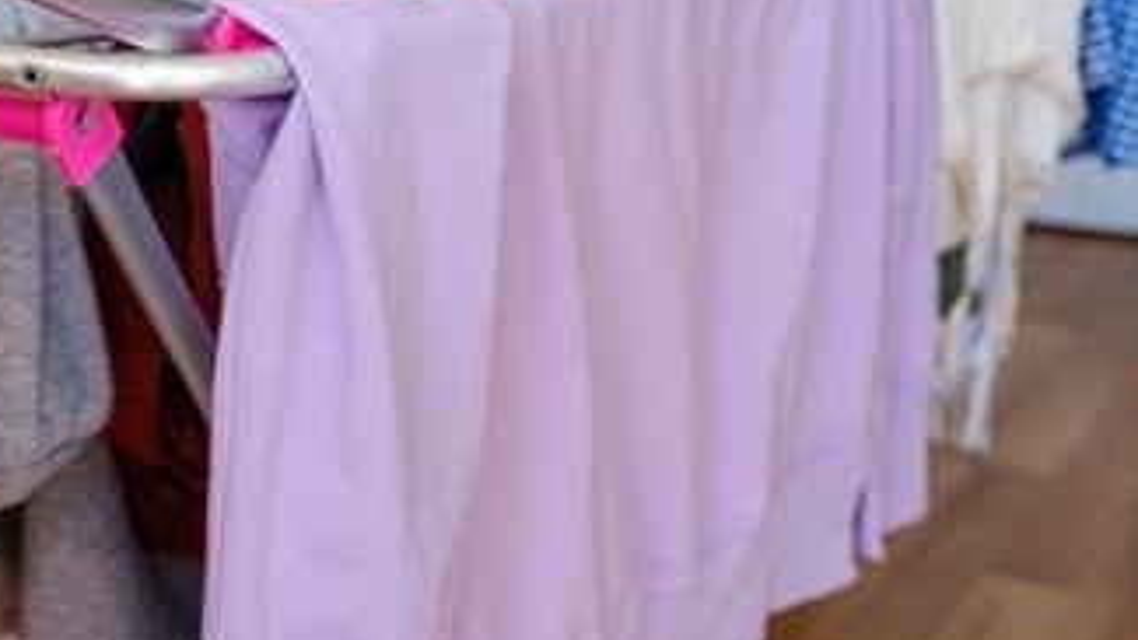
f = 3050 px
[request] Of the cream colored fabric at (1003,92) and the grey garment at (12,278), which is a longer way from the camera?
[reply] cream colored fabric
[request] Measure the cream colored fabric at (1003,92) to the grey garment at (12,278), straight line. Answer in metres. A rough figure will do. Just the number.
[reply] 1.34
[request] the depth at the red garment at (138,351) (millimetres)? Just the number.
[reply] 2129
